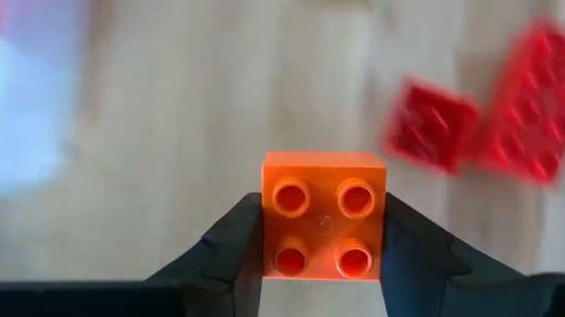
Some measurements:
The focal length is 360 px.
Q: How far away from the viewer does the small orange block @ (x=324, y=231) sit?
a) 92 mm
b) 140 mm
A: a
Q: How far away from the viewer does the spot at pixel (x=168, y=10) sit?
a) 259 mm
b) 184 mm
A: b
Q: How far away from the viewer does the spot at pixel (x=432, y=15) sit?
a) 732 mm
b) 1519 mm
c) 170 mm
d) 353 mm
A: c
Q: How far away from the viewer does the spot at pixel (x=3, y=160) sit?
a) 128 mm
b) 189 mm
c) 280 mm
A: b
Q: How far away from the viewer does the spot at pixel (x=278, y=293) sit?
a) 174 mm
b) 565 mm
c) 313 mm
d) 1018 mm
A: a
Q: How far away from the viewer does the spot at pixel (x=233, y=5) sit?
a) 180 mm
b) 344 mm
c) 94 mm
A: a
